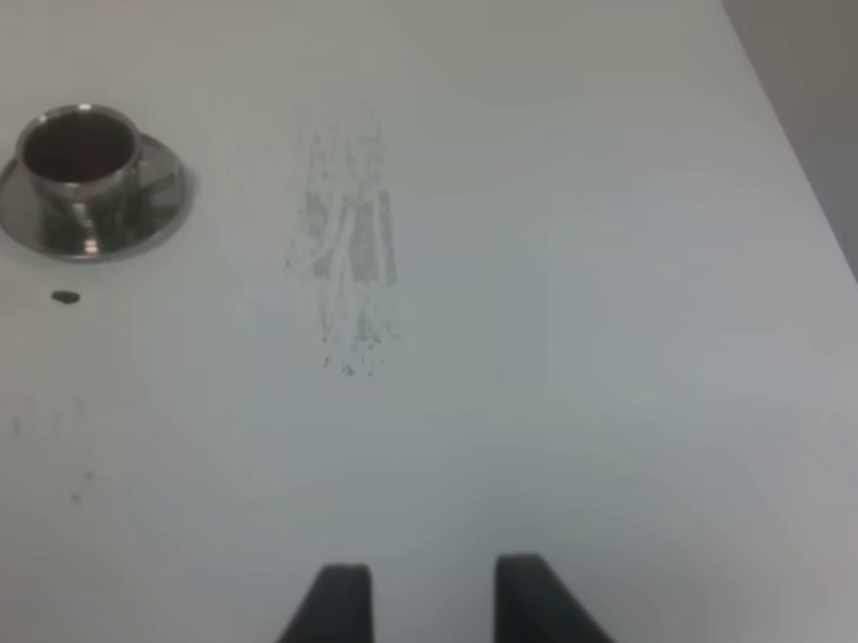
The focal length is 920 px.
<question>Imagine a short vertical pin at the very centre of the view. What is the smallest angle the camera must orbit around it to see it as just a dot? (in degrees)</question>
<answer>40°</answer>
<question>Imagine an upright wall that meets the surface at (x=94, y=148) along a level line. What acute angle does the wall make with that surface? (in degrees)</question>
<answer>52°</answer>
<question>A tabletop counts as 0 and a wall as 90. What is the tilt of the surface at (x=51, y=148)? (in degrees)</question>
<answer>42°</answer>
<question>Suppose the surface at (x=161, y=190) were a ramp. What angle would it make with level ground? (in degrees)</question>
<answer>44°</answer>
